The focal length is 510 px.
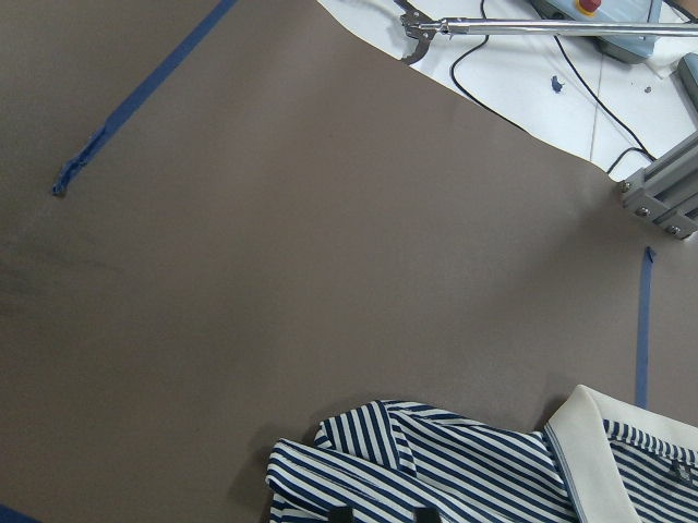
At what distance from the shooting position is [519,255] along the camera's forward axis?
1.241 feet

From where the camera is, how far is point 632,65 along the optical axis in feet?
2.567

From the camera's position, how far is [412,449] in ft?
0.921

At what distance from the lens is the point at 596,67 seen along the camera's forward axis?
746 mm

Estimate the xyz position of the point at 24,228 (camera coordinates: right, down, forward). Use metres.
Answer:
(-0.174, -0.019, 0.270)

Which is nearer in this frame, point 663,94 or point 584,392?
point 584,392

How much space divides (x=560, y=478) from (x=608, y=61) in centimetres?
69.0

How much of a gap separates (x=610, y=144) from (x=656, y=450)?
1.510 feet

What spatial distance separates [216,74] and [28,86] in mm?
117

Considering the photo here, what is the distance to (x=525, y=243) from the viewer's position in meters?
0.386

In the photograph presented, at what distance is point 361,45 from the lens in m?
0.427

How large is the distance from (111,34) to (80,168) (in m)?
0.114

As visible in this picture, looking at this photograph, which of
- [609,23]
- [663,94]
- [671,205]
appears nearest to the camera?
[671,205]

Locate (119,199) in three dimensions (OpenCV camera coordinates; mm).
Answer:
(-134, -38, 295)

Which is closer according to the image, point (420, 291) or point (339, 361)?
point (339, 361)

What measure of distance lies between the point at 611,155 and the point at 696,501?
1.500 feet

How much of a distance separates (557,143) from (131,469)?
1.939ft

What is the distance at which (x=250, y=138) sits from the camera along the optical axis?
345mm

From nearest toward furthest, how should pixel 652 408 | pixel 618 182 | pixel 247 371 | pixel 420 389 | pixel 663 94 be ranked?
pixel 247 371, pixel 420 389, pixel 652 408, pixel 618 182, pixel 663 94

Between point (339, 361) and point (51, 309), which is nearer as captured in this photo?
point (51, 309)

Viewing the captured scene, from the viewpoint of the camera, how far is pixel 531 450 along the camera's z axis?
0.294 m

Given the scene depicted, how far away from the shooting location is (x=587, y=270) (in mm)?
394

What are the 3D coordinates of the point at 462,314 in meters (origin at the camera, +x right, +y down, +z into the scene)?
(0.075, 0.033, 0.337)
